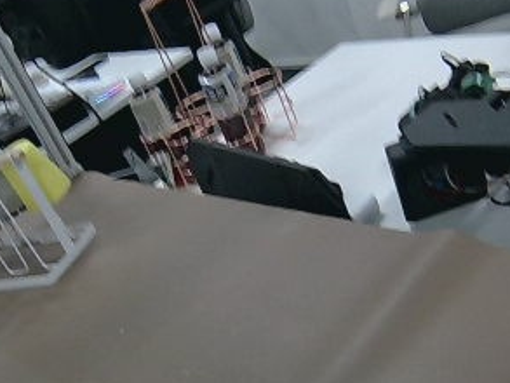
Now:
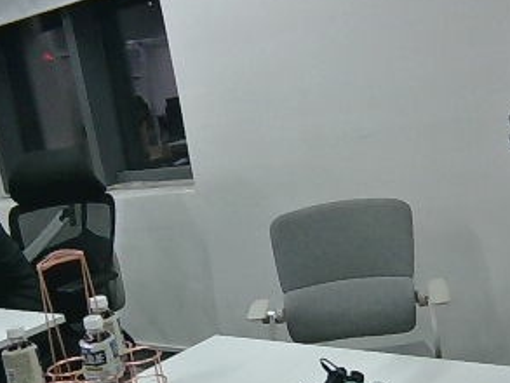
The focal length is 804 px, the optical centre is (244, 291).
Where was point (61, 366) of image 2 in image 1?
[188, 106]
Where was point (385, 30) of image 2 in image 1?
out of view
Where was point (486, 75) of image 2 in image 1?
out of view
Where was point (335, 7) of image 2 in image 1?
out of view
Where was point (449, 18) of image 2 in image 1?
out of view
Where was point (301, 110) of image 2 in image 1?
out of view
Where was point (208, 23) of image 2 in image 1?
out of view
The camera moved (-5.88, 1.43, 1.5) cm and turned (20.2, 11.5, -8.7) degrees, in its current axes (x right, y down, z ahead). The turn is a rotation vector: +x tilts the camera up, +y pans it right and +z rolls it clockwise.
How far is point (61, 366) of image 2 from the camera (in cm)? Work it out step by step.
Match in image 1: (188, 106)
Lens distortion: small
With the camera's turn undone = (188, 106) rotated by (-20.2, -11.5, 8.7) degrees = (31, 373)
Disparity in x = 31 − 61 = -30 px
Pixels from centre = 31 − 244 = -213 px
Depth = (focal length × move right − pixels from centre × move ahead) ÷ disparity = (804 × (-5.88) − (-213) × 1.5) ÷ (-30) = (-4727.52 − (-319.5)) ÷ (-30) = -4408.02 ÷ (-30) = 146.9 cm
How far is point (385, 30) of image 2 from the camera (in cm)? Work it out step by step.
Match in image 1: out of view, so can't triangulate
Estimated depth ≈ 261.4 cm
